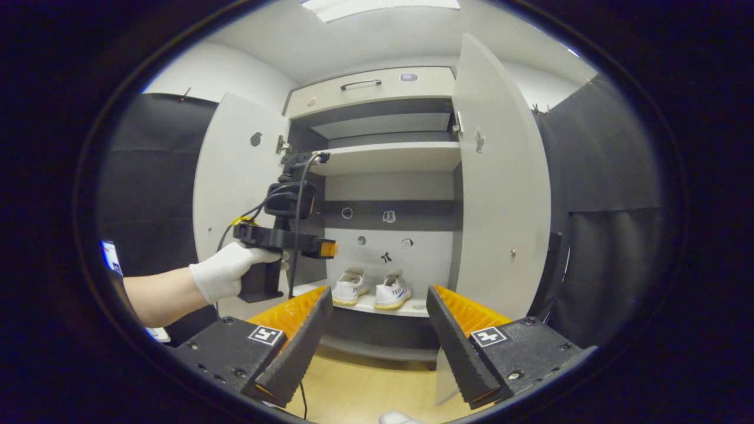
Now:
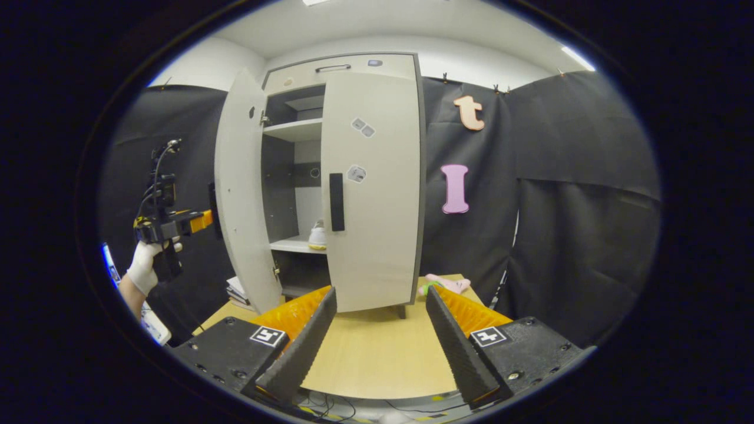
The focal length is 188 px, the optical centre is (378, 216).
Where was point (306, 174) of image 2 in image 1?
[337, 213]
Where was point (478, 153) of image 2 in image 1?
hidden
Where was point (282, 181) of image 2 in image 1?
[309, 220]
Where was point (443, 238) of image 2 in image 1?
hidden
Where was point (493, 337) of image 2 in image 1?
on the gripper
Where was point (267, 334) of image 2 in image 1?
on the gripper
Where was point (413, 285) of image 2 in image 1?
hidden
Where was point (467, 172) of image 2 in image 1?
hidden
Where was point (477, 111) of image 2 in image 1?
hidden
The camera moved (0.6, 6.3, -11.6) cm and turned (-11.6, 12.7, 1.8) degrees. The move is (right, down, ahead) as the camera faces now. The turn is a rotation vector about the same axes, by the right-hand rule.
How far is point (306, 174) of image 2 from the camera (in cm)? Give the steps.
In image 1: (337, 213)
Lens distortion: too large to triangulate
Depth by eye ≈ 78.4 cm
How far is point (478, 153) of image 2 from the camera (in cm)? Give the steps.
In image 1: hidden, so can't triangulate
Depth by eye ≈ 93.5 cm
